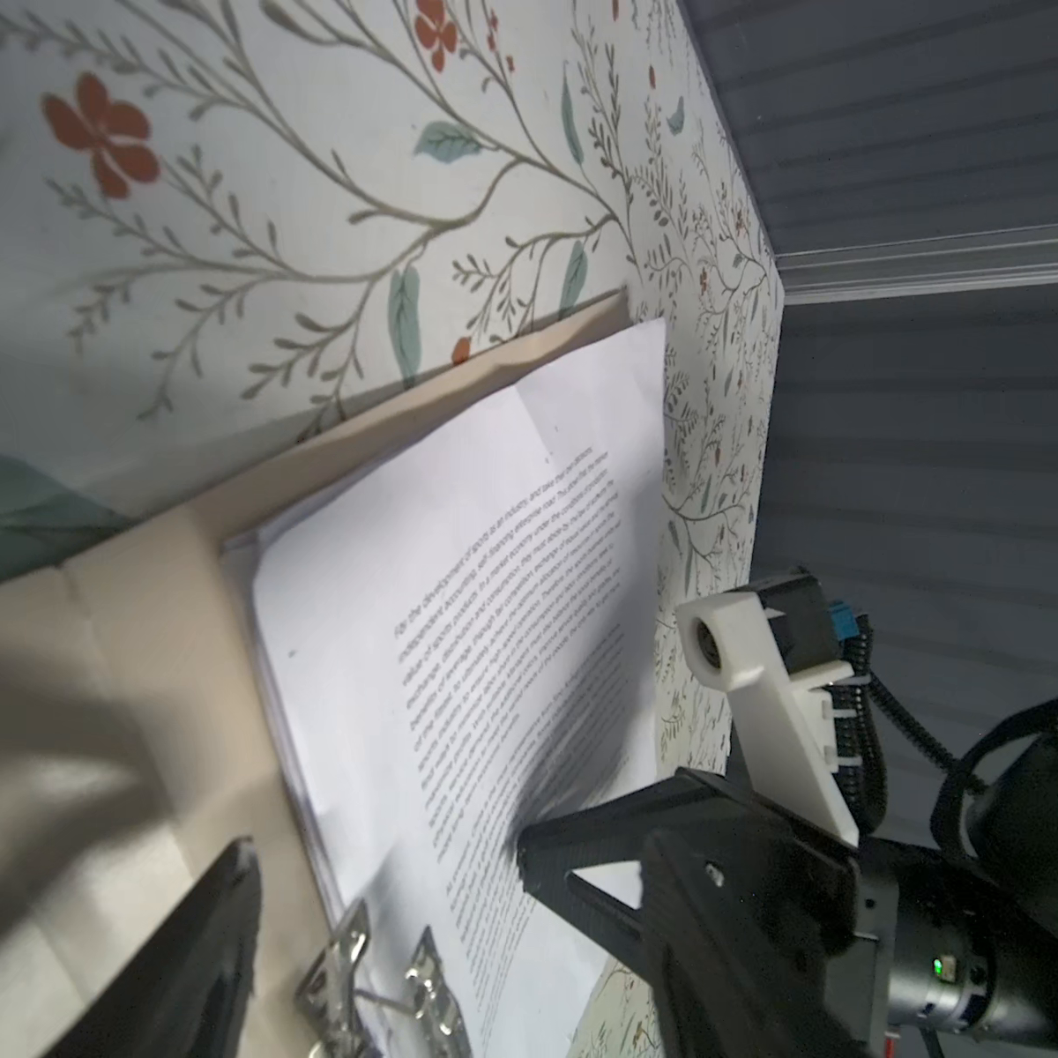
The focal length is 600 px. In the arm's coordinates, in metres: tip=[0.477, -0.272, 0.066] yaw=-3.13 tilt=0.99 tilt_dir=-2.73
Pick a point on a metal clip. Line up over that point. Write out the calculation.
Metal clip: pixel (329, 994)
Going straight down, the gripper lands at: (262, 782)
Error right in the picture ≈ 0.014 m
Error up in the picture ≈ -0.056 m
Picture right, in the arm's axes = (cos(yaw), sin(yaw)) = (cos(-3.13), sin(-3.13)) = (-1.000, -0.012)
Picture up, in the arm's axes = (-sin(yaw), cos(yaw)) = (0.012, -1.000)
Move = error right × picture right + error up × picture up = 0.014 × (-1.000, -0.012) + (-0.056) × (0.012, -1.000) = (-0.015, 0.056) m
New position = tip + move = (0.477, -0.272) + (-0.015, 0.056) = (0.462, -0.216) m
Distance to move = √((-0.015)² + 0.056²) = 0.058 m
Lined up already (within 0.02 m)? 0.058 ≥ 0.02, so no
